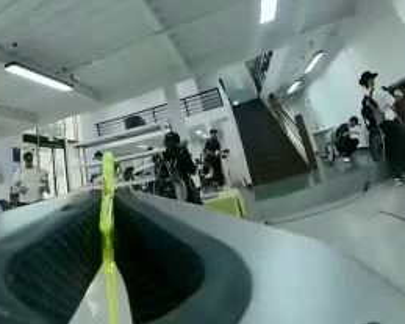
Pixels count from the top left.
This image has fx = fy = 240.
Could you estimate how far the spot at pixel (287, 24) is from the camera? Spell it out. three hundred eighty-six centimetres
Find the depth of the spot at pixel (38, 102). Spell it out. three hundred ninety-nine centimetres
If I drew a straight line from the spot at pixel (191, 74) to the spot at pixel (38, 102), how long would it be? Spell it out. three hundred twenty-five centimetres
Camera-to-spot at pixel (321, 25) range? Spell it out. three hundred ninety-five centimetres
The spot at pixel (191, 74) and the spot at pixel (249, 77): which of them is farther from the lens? the spot at pixel (249, 77)
